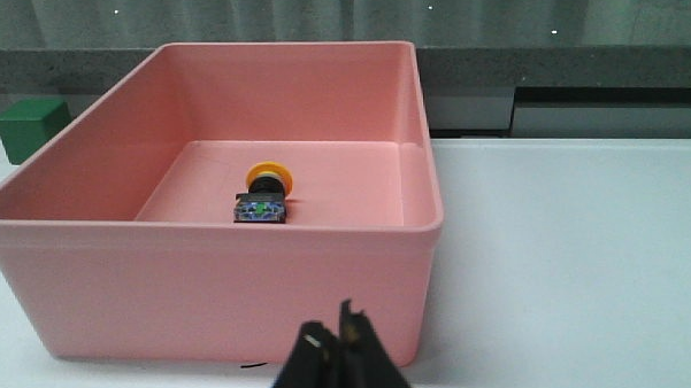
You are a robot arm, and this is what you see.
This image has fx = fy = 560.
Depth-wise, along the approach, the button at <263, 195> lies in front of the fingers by 0.31 m.
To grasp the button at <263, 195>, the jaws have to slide left.
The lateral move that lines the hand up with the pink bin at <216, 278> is 0.06 m to the left.
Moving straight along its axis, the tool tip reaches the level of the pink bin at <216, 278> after 0.16 m.
